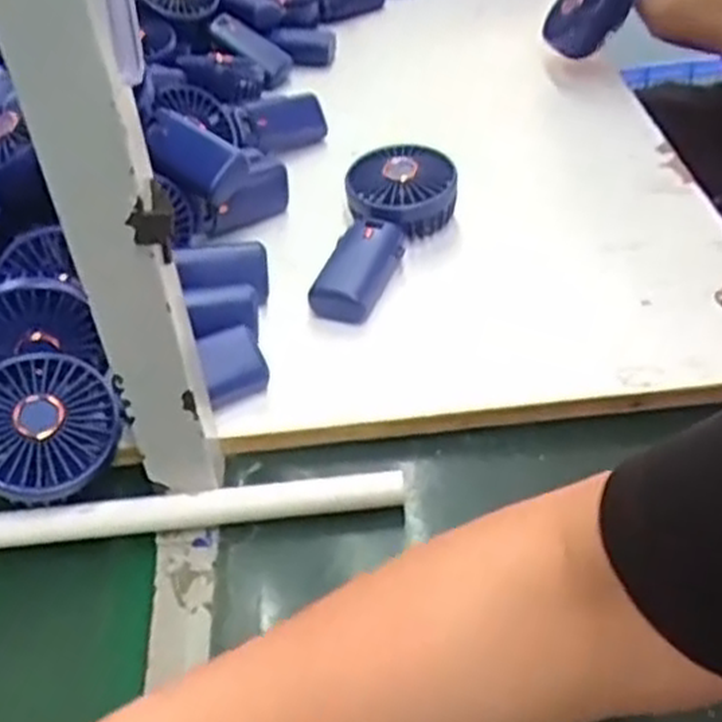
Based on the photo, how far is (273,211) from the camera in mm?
707

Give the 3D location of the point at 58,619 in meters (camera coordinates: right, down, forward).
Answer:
(-0.171, 0.146, 0.492)

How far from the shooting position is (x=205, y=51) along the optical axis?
84.2 cm

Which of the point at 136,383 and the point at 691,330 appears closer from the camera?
the point at 136,383

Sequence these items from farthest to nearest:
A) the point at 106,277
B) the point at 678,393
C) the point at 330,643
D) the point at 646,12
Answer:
the point at 646,12, the point at 678,393, the point at 106,277, the point at 330,643

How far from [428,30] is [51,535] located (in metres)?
0.73

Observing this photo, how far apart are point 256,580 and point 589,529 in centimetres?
20.7

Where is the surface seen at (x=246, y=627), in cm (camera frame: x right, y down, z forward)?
(-6.0, 13.9, 45.8)

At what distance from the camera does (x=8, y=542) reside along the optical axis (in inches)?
19.83

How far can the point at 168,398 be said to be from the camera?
18.09 inches

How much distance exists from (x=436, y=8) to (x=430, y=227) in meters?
0.47

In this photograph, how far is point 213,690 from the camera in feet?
1.13

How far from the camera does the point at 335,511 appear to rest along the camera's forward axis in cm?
51.2

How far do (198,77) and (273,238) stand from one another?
0.622ft

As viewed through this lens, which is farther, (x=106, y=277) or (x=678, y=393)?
(x=678, y=393)

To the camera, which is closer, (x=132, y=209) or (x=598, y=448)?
(x=132, y=209)

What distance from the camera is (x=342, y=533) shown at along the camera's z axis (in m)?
0.51

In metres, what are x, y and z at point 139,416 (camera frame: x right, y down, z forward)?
(-0.119, 0.030, 0.467)

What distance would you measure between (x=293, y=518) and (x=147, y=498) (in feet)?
0.28

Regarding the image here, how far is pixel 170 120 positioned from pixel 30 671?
388mm

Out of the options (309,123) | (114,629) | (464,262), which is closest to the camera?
(114,629)

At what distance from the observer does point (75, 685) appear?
485mm

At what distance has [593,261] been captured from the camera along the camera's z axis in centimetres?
63.0
